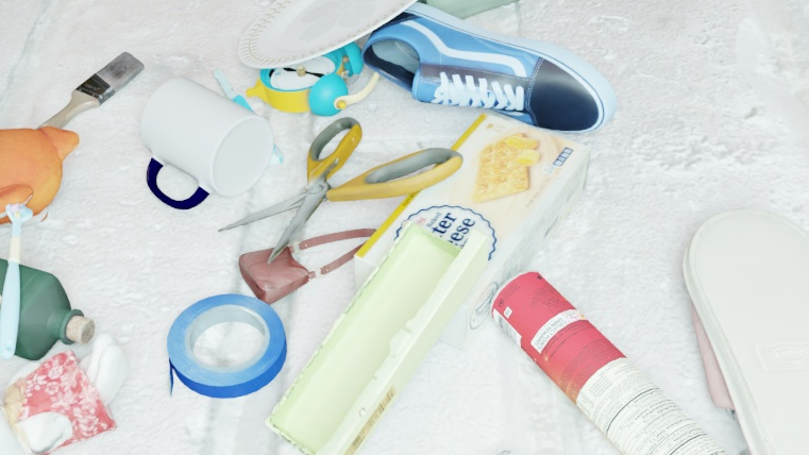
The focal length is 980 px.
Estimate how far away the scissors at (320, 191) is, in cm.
84.5
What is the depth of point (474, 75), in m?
0.85
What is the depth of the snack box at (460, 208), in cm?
79.8
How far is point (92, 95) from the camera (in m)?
1.00
